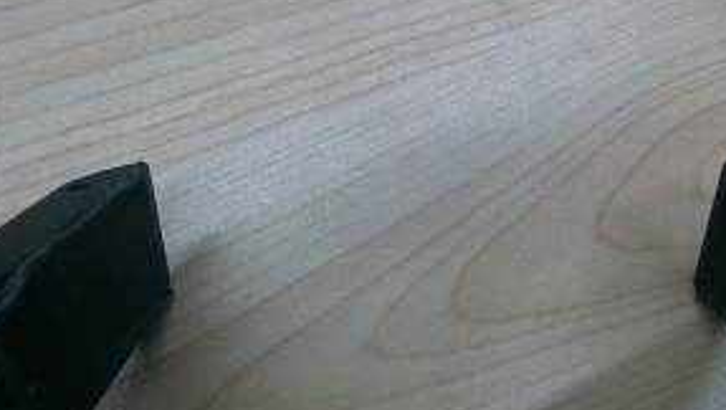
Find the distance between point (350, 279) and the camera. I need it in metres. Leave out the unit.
0.099

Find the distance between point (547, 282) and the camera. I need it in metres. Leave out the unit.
0.098

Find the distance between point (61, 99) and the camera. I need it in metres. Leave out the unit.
0.116

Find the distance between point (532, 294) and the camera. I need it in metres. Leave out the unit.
0.097

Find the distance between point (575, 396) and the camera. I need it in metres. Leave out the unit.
0.090

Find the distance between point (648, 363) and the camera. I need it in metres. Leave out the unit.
0.092

